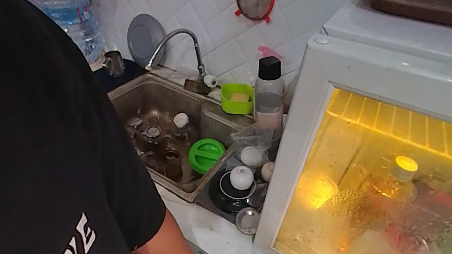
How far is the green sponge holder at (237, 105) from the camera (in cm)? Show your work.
Edge pixels: (221, 98), (253, 98)
Actual span ~ 12.3 cm
Span in the image = 253 - 221 = 32 px
Focal length ~ 250 px
Distance from the camera = focal length * actual span / span in the image = 250 * 12.3 / 32 = 96.1 cm
